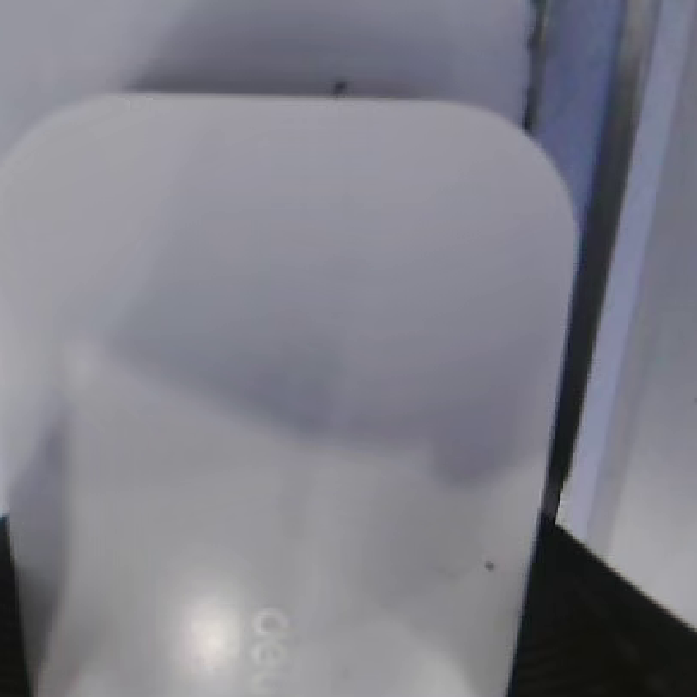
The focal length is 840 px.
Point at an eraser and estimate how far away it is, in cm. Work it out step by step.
Pixel: (282, 464)
Endpoints: (64, 459), (546, 459)
Span in the image = 546 - 64 = 482 px
Actual span ≈ 5.5 cm
Distance = focal length * actual span / span in the image = 840 * 5.5 / 482 = 9.6 cm
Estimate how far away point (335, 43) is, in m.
0.106
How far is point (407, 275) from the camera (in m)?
0.090
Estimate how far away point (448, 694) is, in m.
0.105
